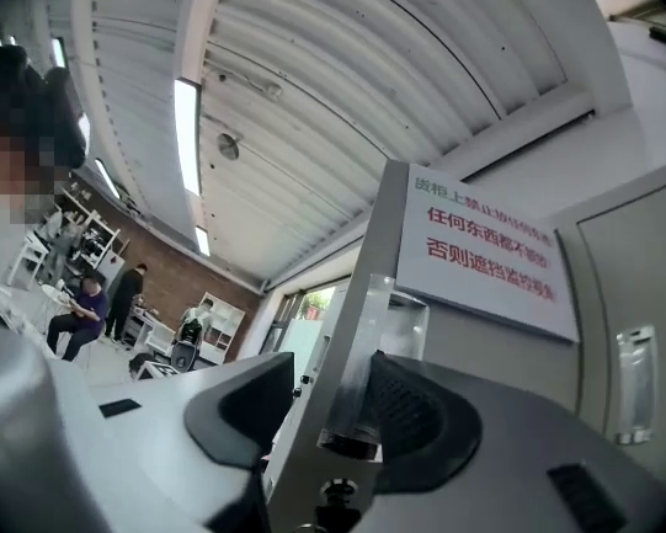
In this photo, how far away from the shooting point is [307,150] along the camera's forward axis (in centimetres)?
133.0

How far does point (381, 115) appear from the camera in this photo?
0.945 m

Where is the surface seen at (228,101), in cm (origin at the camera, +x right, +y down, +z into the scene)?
(-82.5, -129.9, 105.4)

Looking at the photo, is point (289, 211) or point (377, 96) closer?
point (377, 96)

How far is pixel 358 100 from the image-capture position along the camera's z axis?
0.901m

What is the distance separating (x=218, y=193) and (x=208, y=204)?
19.34 inches

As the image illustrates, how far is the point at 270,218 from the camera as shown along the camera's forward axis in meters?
2.294

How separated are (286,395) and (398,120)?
1.364 metres

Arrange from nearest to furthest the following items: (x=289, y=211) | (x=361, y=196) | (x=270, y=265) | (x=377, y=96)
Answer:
(x=377, y=96)
(x=361, y=196)
(x=289, y=211)
(x=270, y=265)

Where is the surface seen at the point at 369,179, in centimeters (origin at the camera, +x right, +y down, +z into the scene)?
(29.8, -70.2, 139.6)

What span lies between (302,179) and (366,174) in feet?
1.971

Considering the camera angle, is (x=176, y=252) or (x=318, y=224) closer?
(x=318, y=224)

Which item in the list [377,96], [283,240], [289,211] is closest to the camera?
[377,96]

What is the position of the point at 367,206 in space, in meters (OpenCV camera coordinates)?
(0.320, -0.557, 1.657)

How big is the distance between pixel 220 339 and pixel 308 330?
2832mm

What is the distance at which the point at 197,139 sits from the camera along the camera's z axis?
1.023 m

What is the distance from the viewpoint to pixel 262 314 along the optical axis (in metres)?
3.795

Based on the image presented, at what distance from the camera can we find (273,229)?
249.6cm

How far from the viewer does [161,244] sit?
3.736 meters

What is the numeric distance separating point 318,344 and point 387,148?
1278 mm

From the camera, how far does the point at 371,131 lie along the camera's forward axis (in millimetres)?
1057

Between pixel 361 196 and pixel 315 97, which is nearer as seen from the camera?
pixel 315 97

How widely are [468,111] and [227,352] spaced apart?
5389mm
